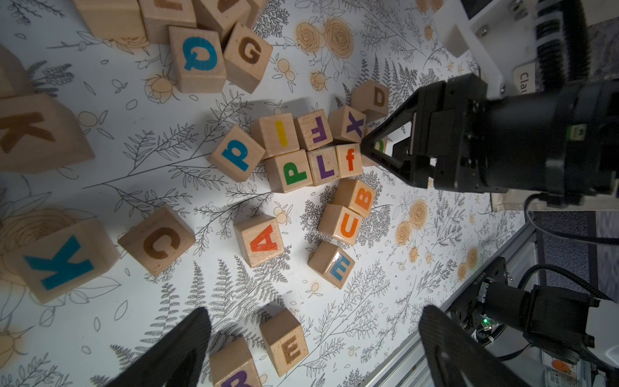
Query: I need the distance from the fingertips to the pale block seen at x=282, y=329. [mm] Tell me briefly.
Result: 114 millimeters from the fingertips.
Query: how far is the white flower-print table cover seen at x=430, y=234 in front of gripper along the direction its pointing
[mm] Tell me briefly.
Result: 207 millimeters in the pointing direction.
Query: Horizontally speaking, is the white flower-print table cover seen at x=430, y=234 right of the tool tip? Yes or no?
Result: Yes
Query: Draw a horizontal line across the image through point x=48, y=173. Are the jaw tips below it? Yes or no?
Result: Yes.
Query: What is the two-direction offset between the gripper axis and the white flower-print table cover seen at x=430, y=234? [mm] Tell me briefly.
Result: It's 181 millimeters to the right and 117 millimeters down.
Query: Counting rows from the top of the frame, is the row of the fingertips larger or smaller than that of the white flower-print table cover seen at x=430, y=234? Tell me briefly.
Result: The row number is larger for the fingertips.
